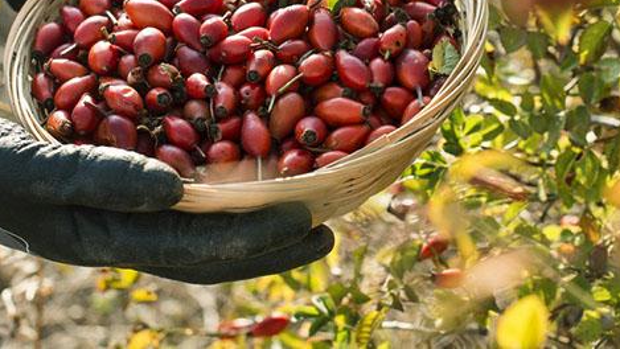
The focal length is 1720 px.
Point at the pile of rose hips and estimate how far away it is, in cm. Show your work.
Position in the image: (238, 56)
Edges: (36, 64), (456, 48)
Apparent span = sqrt((456 - 36)^2 + (64 - 48)^2) = 420 px
True span: about 20.1 cm
Distance = focal length * true span / apparent span = 1720 * 20.1 / 420 = 82.3 cm
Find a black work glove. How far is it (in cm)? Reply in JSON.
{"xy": [97, 206], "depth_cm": 74.4}
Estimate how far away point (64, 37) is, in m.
0.868
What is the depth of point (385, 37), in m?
0.812
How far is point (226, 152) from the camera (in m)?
0.791
